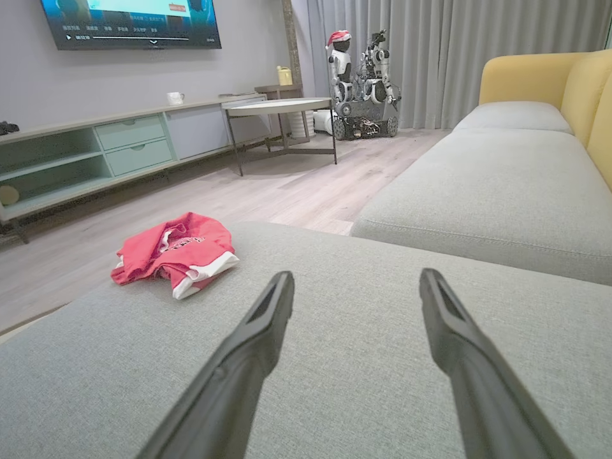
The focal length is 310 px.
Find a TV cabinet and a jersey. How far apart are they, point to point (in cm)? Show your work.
TV cabinet: pixel (85, 153), depth ≈ 174.1 cm
Jersey: pixel (176, 252), depth ≈ 44.0 cm
Offset in the image plane ≈ 139.8 cm
Depth offset = 174.1 - 44.0 = 130.1 cm
Total distance = √(offset in the image plane² + depth offset²) = √(139.8² + 130.1²) = 191.0 cm
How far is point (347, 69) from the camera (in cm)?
350.7
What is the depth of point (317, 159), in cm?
267.9
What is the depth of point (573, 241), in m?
0.54
